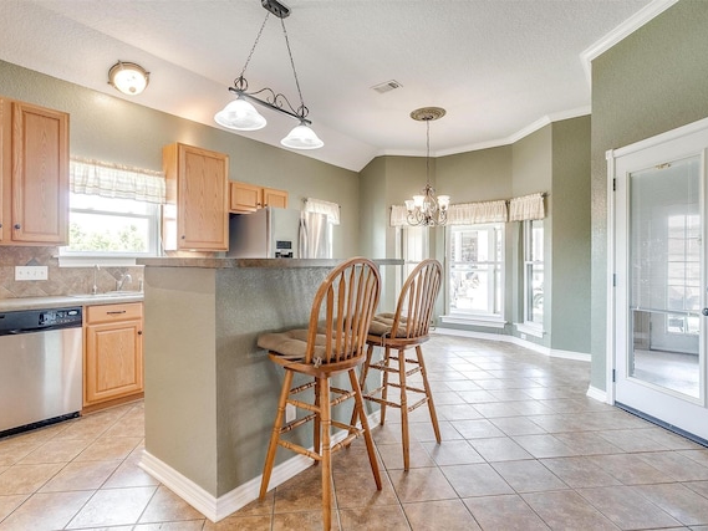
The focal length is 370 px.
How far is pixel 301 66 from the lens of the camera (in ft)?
11.5

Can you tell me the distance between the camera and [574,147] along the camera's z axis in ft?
15.2

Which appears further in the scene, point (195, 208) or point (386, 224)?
point (386, 224)

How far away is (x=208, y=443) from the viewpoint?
1738mm

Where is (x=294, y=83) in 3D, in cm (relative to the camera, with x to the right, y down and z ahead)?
(-62, -188, 385)

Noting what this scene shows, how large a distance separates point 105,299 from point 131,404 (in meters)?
0.92

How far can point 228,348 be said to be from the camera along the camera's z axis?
175 centimetres

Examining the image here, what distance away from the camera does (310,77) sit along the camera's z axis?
3.73 meters

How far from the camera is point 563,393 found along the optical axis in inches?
135

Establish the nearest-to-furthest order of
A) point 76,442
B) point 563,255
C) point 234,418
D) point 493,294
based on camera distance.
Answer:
point 234,418 < point 76,442 < point 563,255 < point 493,294

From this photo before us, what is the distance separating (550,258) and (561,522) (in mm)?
3781

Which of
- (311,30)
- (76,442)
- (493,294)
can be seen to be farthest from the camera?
(493,294)

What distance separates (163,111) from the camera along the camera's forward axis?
375 cm

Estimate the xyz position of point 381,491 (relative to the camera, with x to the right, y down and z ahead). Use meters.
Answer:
(0.14, 1.15, 1.90)

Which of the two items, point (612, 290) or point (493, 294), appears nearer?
point (612, 290)

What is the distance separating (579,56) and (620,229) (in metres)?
1.64

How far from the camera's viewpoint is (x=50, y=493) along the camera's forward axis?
186cm

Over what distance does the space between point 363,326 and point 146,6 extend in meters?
2.75

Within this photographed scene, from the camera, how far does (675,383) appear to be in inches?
105

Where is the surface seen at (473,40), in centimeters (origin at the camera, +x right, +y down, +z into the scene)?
(100, -189, 316)

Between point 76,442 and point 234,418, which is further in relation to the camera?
point 76,442

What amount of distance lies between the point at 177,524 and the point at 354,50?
11.6 feet

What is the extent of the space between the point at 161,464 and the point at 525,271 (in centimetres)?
507
